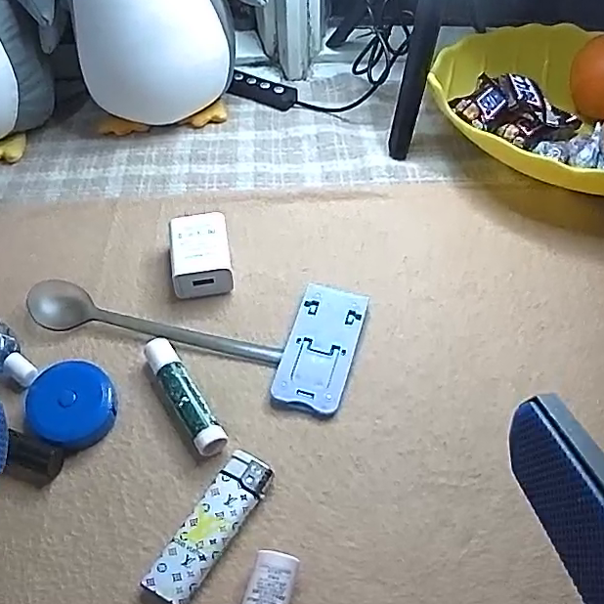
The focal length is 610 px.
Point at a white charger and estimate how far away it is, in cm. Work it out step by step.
Position in the image: (195, 237)
Edges: (169, 259), (230, 252)
Size in pixels = √((230 - 169)² + (259 - 252)²) = 61 px
Actual size ≈ 3.6 cm
Distance = focal length · actual size / size in pixels = 610 · 3.6 / 61 = 36.0 cm
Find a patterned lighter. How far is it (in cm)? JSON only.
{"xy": [174, 578], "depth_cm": 23.3}
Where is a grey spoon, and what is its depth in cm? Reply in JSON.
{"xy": [55, 304], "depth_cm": 34.8}
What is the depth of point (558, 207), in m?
0.395
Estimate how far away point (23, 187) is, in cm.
44.8
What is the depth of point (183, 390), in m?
0.298
